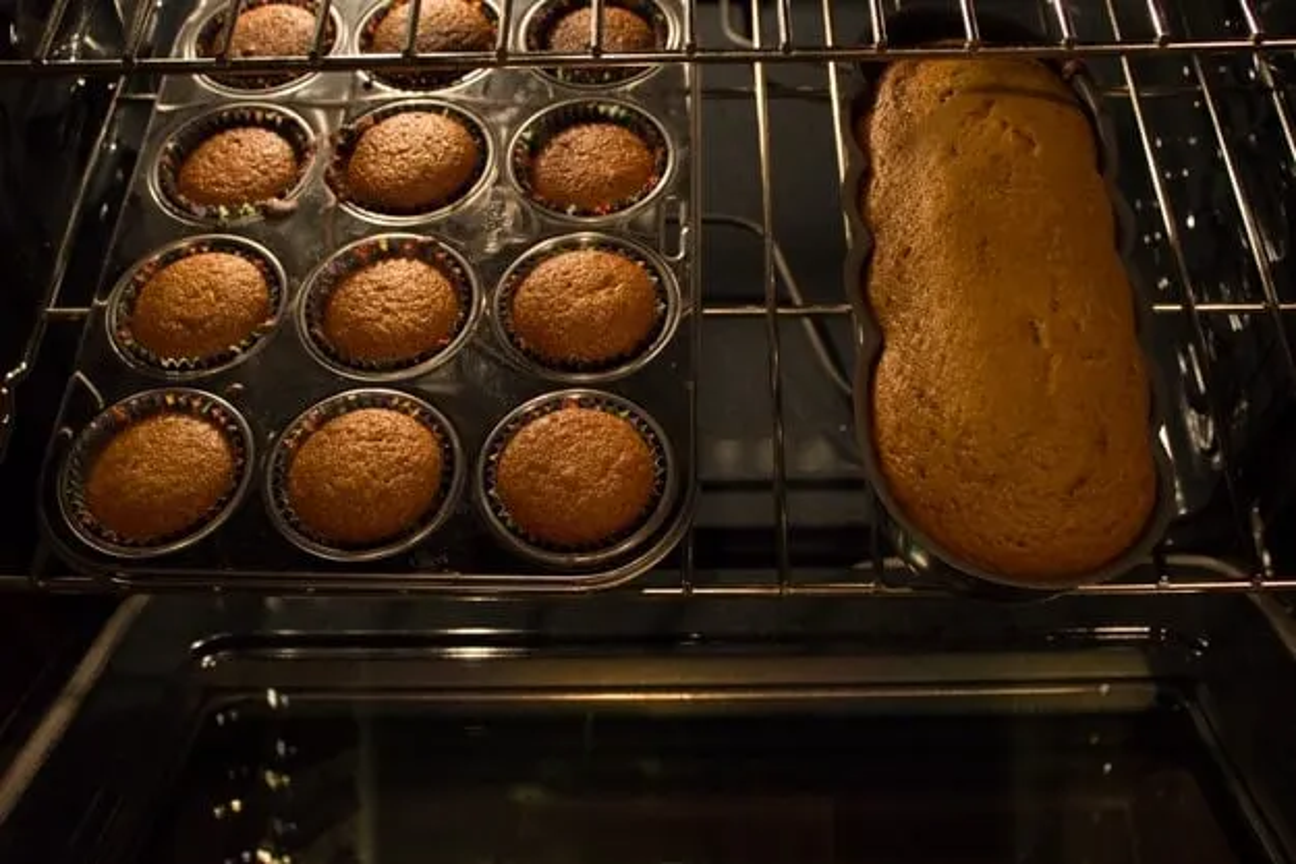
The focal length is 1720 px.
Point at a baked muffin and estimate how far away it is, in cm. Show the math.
Pixel: (575, 477)
Opposite edges: (496, 487), (652, 469)
Apparent span = √((652 - 496)² + (487 - 469)²) = 157 px
Real span ≈ 5.9 cm
Depth = focal length · real span / apparent span = 1720 · 5.9 / 157 = 64.6 cm
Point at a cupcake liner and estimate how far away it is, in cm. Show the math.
Pixel: (608, 543)
Opposite edges: (477, 498), (672, 465)
Apparent span = √((672 - 477)² + (498 - 465)²) = 198 px
Real span ≈ 7.3 cm
Depth = focal length · real span / apparent span = 1720 · 7.3 / 198 = 63.4 cm
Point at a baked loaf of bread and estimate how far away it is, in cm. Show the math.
Pixel: (1002, 324)
Opposite edges: (956, 63), (1044, 585)
Apparent span = √((1044 - 956)² + (585 - 63)²) = 529 px
Real span ≈ 18.5 cm
Depth = focal length · real span / apparent span = 1720 · 18.5 / 529 = 60.2 cm
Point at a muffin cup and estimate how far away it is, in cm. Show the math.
Pixel: (336, 411)
Opposite edges: (266, 498), (461, 446)
Apparent span = √((461 - 266)² + (498 - 446)²) = 202 px
Real span ≈ 7.6 cm
Depth = focal length · real span / apparent span = 1720 · 7.6 / 202 = 64.7 cm
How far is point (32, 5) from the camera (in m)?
0.682
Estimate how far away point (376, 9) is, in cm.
77.4
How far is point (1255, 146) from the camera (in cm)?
73.8
